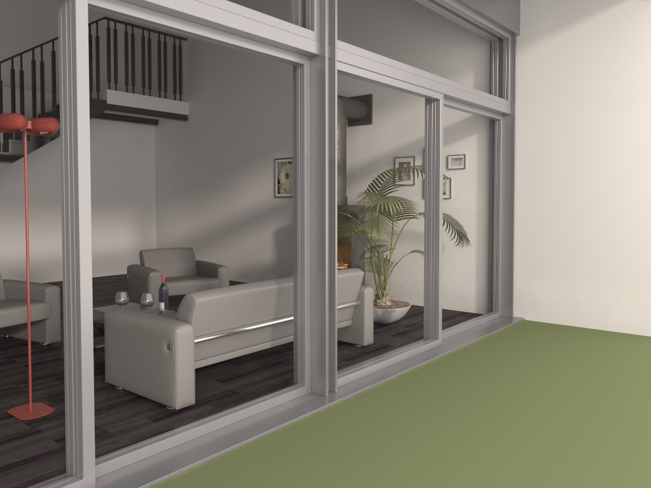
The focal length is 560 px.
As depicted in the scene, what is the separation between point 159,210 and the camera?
408 inches

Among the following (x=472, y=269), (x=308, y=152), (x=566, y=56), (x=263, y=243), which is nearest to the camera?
(x=308, y=152)

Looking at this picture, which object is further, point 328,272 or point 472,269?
point 472,269

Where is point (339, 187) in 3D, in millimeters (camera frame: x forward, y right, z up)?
(6934, 168, 432)

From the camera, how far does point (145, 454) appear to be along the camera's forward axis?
2.78 metres

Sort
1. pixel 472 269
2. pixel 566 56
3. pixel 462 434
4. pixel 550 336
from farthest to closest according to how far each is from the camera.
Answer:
pixel 472 269
pixel 566 56
pixel 550 336
pixel 462 434

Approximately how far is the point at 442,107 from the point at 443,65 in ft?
6.58

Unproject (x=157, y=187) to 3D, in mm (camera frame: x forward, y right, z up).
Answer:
(10390, -3090, 647)

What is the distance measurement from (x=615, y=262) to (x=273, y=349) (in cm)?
344

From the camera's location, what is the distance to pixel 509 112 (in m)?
6.02

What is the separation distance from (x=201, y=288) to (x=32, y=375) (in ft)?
7.52

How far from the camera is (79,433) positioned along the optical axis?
97.0 inches

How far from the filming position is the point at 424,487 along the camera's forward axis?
8.32ft

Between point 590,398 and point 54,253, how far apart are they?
8.13m

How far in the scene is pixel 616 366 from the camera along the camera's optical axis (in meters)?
4.37

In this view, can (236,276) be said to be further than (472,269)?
Yes

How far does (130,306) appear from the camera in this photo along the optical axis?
16.5ft

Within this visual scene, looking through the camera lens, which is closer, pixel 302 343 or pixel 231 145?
pixel 302 343

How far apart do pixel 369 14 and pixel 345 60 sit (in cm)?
387

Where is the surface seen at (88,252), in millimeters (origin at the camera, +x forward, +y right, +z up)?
(2445, -1028, -132)

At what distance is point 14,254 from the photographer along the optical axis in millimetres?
8569

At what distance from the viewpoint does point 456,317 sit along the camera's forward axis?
20.5 feet

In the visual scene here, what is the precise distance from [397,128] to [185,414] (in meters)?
4.69
